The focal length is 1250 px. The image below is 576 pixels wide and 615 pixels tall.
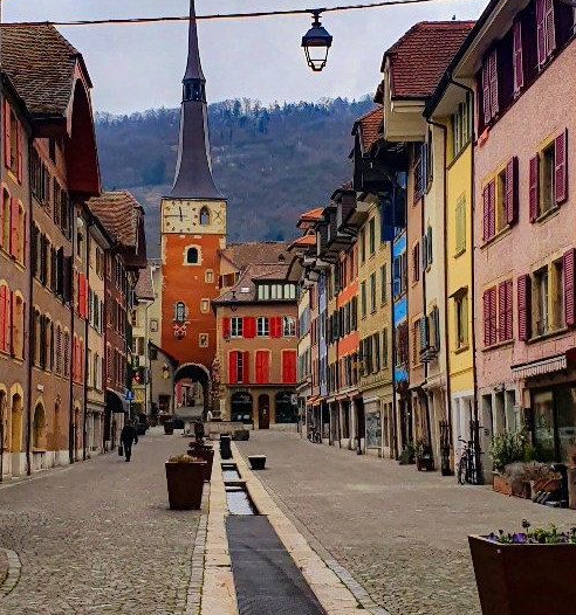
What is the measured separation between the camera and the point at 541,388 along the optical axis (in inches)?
1022

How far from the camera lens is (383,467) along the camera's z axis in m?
39.7

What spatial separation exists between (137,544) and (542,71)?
14358 millimetres

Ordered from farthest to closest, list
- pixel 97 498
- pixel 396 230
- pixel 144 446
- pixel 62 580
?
pixel 144 446, pixel 396 230, pixel 97 498, pixel 62 580

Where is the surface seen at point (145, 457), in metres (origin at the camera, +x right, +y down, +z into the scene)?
(-5.59, 5.91, 49.32)

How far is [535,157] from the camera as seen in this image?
2595cm

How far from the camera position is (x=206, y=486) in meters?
28.1

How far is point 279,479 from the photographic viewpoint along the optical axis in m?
31.5

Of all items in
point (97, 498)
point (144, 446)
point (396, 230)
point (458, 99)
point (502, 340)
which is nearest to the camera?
point (97, 498)

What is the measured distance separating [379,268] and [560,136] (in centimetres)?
2790

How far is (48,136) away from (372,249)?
21003 millimetres

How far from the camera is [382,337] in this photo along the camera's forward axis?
51480 mm

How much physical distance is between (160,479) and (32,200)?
9.67 meters

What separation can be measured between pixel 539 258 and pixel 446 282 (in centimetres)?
1062

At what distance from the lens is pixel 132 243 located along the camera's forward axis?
208 ft

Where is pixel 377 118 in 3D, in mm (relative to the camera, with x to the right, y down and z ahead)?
(3596, -7593, 50265)

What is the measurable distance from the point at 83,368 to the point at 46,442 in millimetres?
11463

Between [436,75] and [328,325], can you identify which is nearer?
[436,75]

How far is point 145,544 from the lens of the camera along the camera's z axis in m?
15.6

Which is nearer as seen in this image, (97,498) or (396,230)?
(97,498)

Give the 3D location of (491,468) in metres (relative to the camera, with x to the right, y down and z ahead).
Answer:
(4.97, 3.94, 30.71)

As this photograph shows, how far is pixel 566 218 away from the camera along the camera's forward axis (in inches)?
935

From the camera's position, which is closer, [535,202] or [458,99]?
[535,202]
